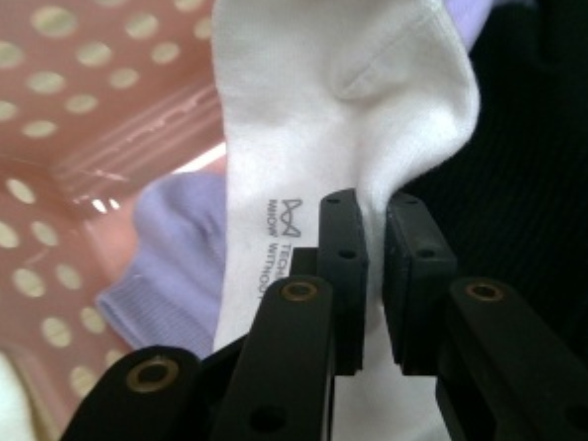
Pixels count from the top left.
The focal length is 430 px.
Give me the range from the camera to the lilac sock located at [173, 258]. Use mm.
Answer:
143 mm
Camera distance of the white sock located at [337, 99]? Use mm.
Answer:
129 mm
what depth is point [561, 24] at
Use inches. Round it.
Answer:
5 in
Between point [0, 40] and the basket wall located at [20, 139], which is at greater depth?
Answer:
the basket wall located at [20, 139]
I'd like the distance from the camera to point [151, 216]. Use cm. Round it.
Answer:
14 cm
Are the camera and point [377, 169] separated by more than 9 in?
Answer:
no
